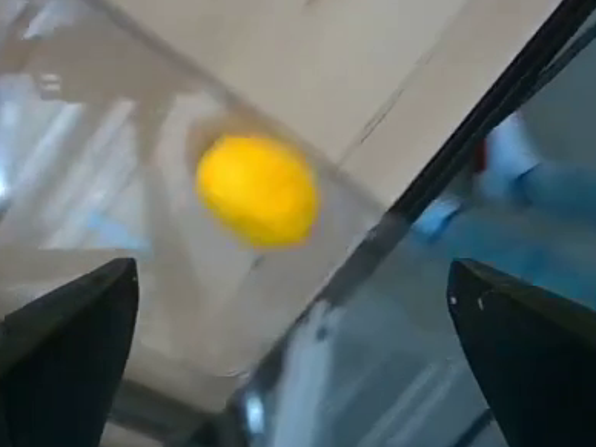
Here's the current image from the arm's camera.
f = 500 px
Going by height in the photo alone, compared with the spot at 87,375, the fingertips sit higher.
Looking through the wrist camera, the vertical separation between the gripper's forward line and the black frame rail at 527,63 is 2.9 cm up.
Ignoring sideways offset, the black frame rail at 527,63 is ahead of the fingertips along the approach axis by 22.3 cm.
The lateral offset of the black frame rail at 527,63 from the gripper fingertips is 16.0 cm to the right.
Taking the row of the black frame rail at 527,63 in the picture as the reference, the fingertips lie below it.
